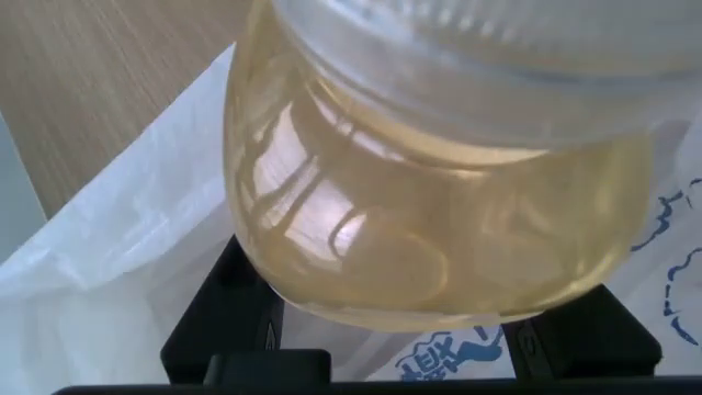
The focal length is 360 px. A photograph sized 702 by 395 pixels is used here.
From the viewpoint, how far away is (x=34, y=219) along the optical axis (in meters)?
0.256

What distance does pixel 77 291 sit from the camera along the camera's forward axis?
15.5 cm

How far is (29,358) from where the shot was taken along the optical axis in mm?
142

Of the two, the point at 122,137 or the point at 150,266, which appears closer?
the point at 150,266

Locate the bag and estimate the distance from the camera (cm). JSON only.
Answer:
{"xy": [121, 229], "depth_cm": 14.4}

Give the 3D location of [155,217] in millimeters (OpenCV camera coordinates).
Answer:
(-78, 9, 144)

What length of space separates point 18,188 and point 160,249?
0.680 ft

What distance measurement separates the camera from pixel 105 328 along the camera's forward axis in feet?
0.543

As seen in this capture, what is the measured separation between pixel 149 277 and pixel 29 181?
178mm

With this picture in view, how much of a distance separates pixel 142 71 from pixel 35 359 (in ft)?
0.840

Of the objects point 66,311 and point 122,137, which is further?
point 122,137

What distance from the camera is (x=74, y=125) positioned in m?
0.297

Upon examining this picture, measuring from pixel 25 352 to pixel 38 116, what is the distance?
0.248 m

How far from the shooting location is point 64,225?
140mm

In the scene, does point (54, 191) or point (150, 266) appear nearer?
point (150, 266)

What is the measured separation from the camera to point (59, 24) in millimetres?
354

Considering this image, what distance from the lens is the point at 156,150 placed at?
0.468ft

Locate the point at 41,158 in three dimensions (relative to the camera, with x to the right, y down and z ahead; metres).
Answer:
(-0.245, -0.030, 0.284)

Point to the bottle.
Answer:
[440, 188]
